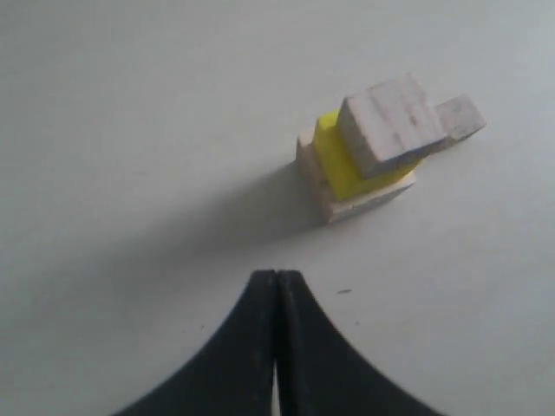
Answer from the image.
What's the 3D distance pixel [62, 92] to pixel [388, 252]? 0.395 m
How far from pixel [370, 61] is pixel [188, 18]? 0.216 m
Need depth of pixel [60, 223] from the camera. 0.448 m
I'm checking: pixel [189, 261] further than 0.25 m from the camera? yes
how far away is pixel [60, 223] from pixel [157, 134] 0.136 m
